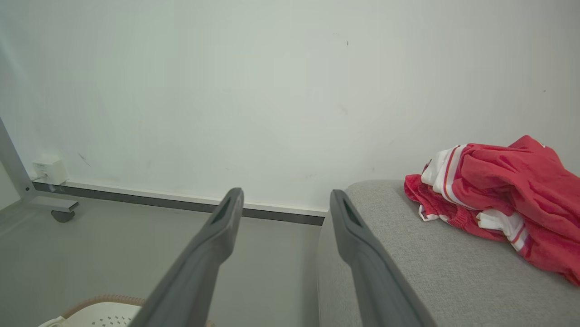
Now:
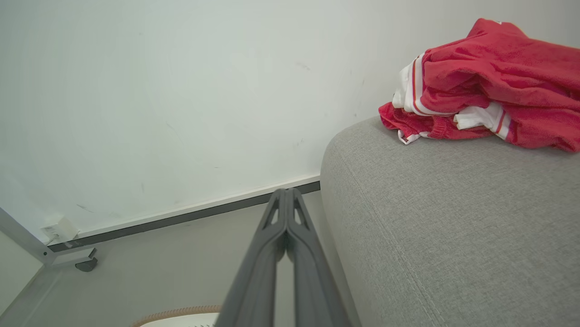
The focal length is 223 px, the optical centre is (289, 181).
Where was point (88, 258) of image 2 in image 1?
[67, 209]
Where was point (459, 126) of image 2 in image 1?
[480, 224]
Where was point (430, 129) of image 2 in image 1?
[450, 215]
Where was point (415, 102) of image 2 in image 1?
[445, 186]
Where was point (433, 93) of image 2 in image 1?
[466, 185]
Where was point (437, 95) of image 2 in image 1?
[469, 189]
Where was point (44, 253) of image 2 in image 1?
[26, 188]
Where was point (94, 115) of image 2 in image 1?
[134, 79]
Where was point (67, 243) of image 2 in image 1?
[51, 186]
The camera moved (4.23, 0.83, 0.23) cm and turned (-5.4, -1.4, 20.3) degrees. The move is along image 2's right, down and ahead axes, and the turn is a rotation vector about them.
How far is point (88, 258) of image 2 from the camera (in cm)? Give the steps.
In image 1: (67, 209)
Lens distortion: too large to triangulate
Depth by eye ≈ 73.9 cm
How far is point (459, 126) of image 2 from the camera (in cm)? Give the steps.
In image 1: (480, 224)
Lens distortion: too large to triangulate
Depth by eye ≈ 26.8 cm
